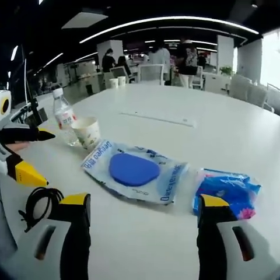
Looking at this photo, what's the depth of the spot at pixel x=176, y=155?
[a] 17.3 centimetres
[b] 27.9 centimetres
b
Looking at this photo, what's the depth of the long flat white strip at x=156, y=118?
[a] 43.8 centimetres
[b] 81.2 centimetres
a
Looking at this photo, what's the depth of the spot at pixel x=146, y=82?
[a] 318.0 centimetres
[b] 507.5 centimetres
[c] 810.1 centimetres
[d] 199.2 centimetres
d
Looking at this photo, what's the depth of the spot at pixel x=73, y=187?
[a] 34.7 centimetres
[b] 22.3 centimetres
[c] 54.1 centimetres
b
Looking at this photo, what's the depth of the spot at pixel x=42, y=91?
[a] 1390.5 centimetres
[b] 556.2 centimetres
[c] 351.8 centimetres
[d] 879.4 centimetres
c
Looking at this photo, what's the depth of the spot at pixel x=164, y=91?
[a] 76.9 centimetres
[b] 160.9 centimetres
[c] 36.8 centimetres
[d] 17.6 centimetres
a
